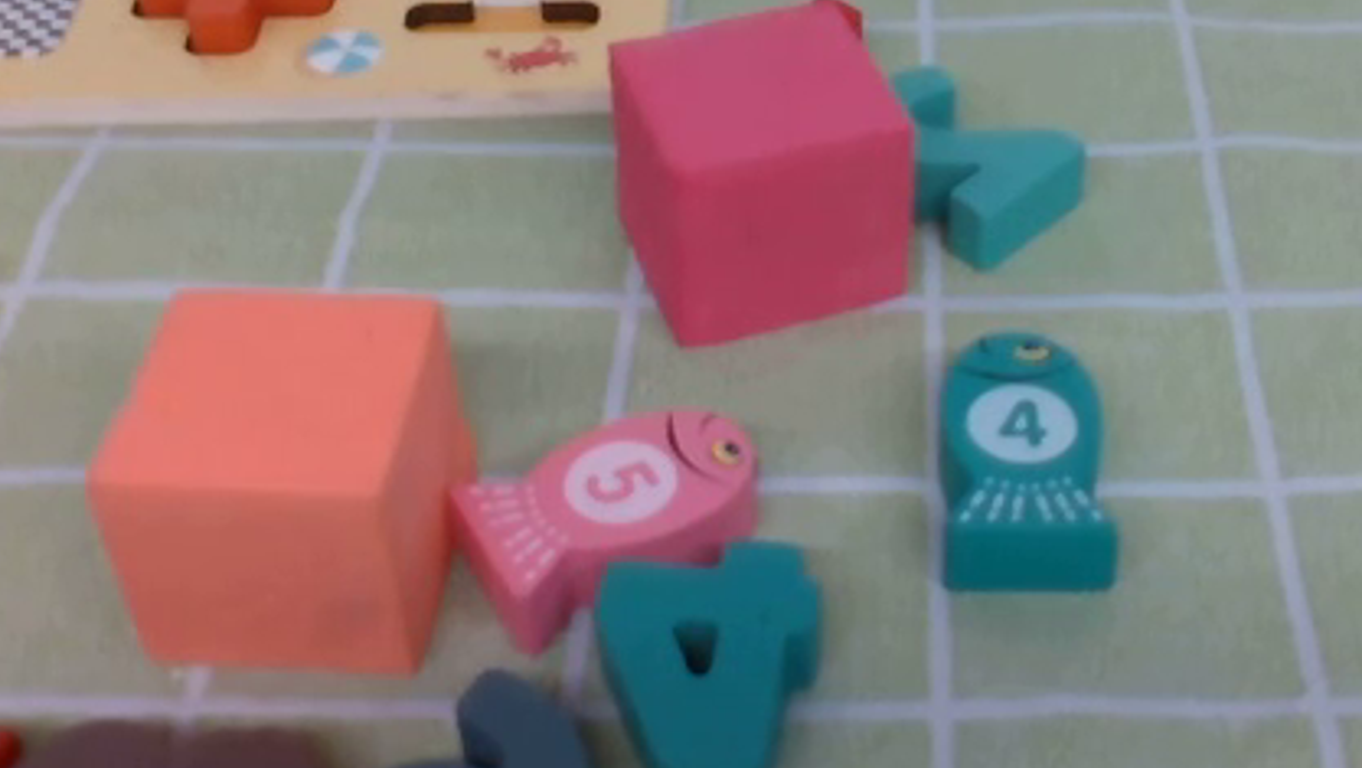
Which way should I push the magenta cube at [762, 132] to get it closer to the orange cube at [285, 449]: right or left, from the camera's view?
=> left
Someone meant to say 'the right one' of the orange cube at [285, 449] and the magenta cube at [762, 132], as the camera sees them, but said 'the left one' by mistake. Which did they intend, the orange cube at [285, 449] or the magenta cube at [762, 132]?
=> the magenta cube
